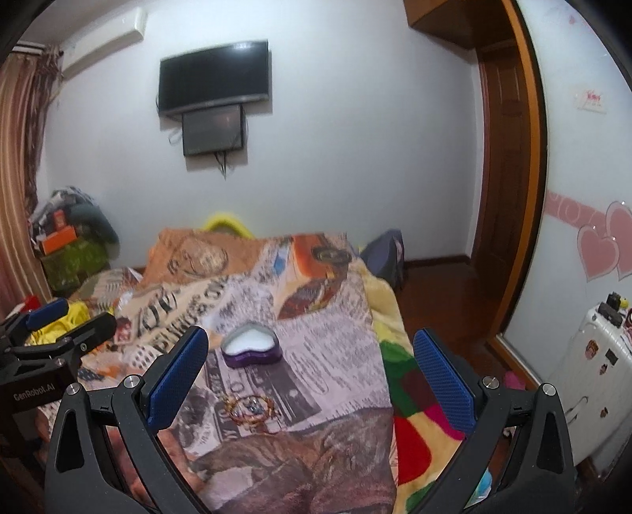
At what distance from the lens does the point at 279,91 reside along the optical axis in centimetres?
124.7

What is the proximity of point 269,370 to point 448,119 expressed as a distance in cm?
201.1

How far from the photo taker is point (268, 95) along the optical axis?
3.925 ft

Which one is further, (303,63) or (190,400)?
(303,63)

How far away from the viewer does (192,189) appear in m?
1.419

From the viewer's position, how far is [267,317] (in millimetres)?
498

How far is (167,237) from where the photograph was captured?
792 mm

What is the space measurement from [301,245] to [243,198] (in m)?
0.782

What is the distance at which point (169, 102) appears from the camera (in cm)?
109.0

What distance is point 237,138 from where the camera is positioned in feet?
4.191

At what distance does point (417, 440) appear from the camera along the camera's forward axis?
0.717ft

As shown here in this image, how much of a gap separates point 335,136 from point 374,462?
158.9 cm

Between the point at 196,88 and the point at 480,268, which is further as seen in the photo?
the point at 480,268

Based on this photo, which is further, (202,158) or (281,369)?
(202,158)

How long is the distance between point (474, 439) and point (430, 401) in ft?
1.004

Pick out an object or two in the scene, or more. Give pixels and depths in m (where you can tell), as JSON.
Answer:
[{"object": "colourful blanket", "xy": [411, 403], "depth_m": 0.277}, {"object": "white suitcase", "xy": [592, 376]}]

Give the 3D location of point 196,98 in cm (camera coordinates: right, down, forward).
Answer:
(-67.4, -98.6, 111.9)

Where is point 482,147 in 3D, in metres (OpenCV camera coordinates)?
(1.440, -0.938, 1.468)
